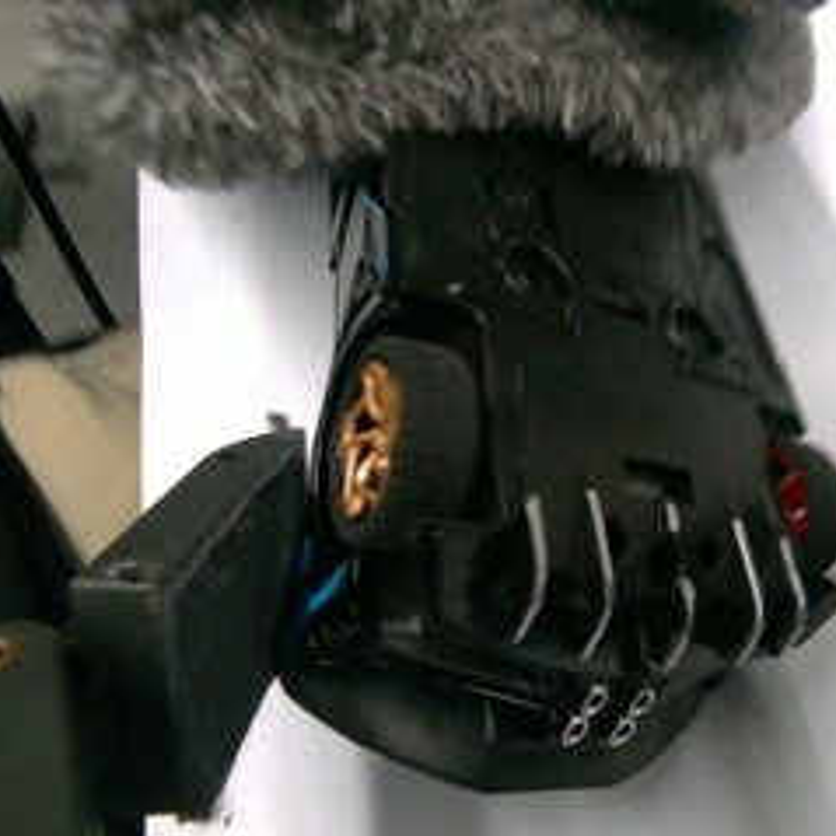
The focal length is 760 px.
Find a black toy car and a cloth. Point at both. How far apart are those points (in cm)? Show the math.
Black toy car: at (578, 529), depth ~ 6.8 cm
Cloth: at (229, 89), depth ~ 8.8 cm
Offset across the image ~ 6.2 cm
Depth offset = 8.8 - 6.8 = 2.0 cm
Straight-line distance = sqrt(offset across the image**2 + depth offset**2) = sqrt(6.2**2 + 2.0**2) = 6.5 cm
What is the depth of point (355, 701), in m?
0.077
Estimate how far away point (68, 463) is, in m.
0.253
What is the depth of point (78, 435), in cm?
25.6
